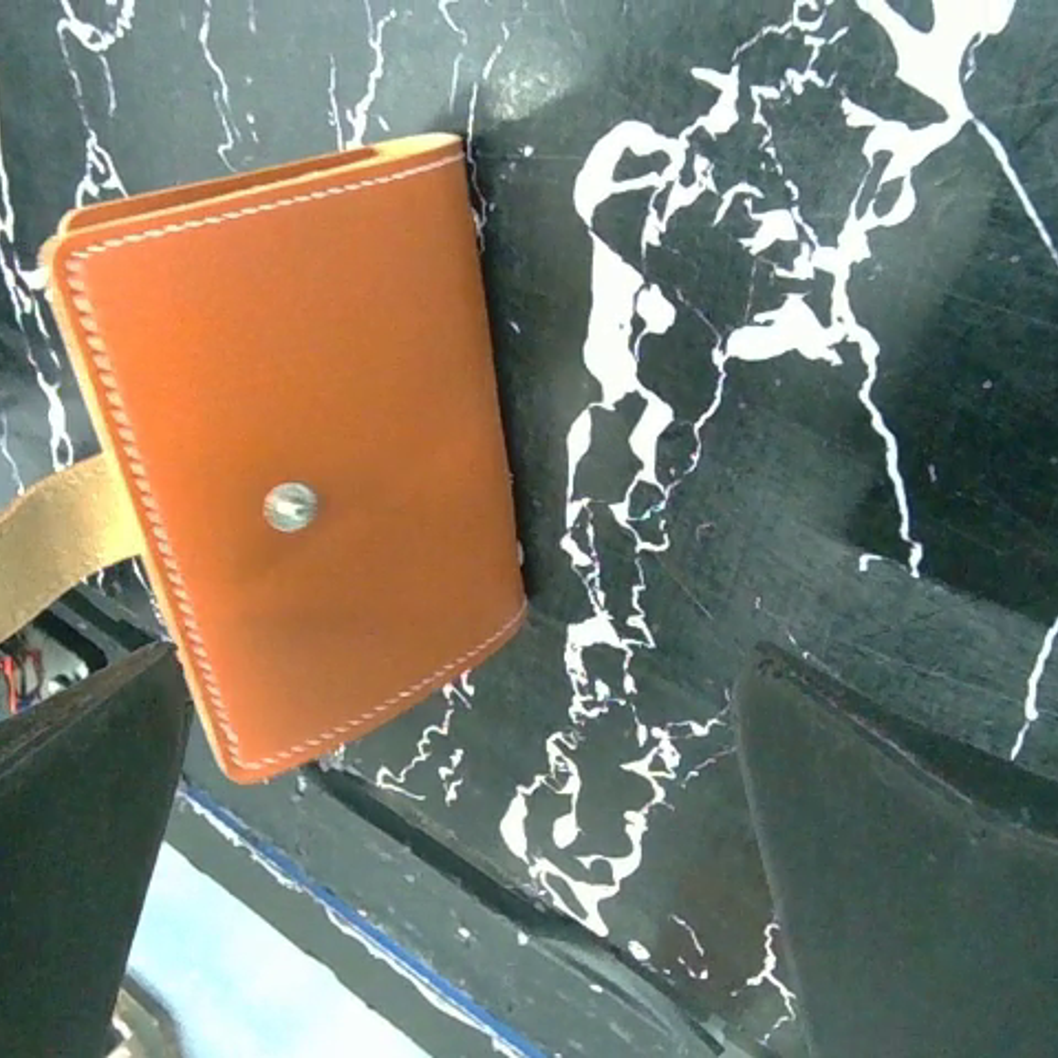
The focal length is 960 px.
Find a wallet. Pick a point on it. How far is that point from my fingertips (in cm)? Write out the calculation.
Where the fingertips would meet: at (456, 661), depth ≈ 14.9 cm
Wallet: at (270, 298), depth ≈ 15.4 cm
Ahead = object depth - fingertip depth = 15.4 - 14.9 = 0.5 cm
Right of the fingertips ≈ -3.0 cm
Down from the fingertips ≈ -5.8 cm
Total distance = sqrt(ahead^2 + right^2 + down^2) = sqrt(0.5^2 + (-3.0)^2 + (-5.8)^2) = 6.5 cm
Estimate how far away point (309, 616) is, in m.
0.181
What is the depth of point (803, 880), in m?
0.119
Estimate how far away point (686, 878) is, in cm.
24.0
